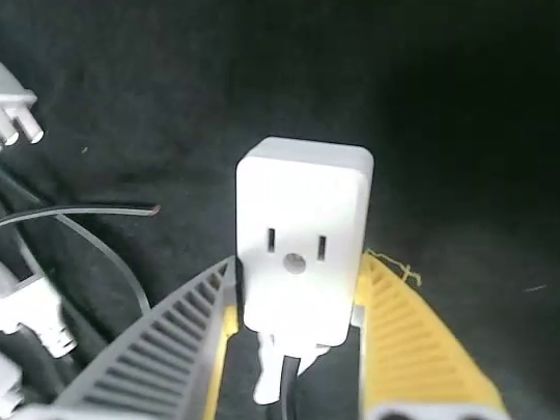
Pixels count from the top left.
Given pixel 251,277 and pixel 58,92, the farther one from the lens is pixel 58,92.
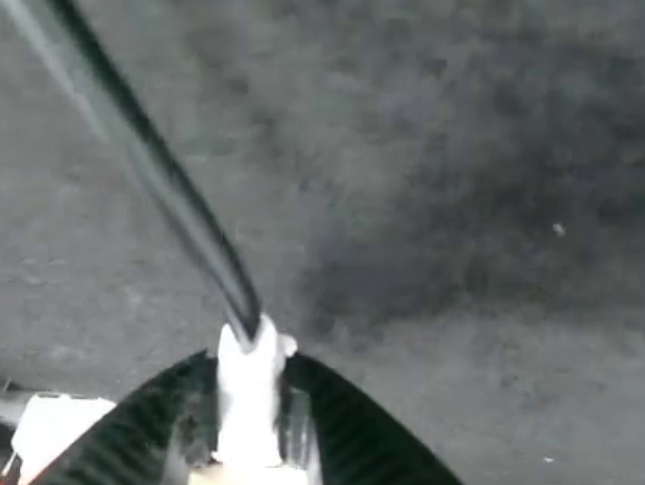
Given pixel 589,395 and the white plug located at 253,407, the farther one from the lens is pixel 589,395.
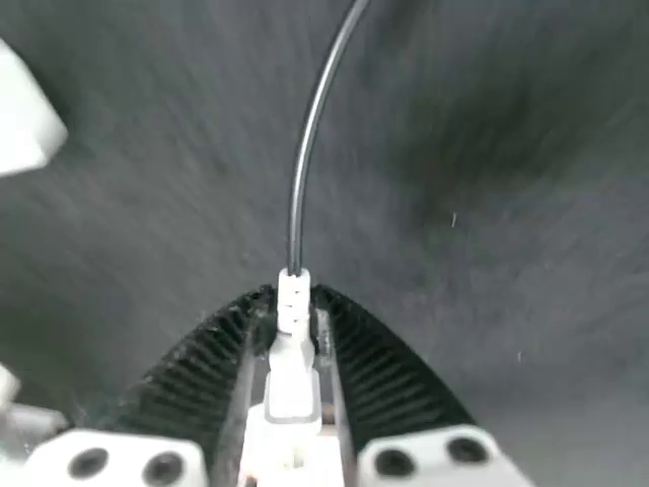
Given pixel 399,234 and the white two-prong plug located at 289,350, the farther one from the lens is pixel 399,234.
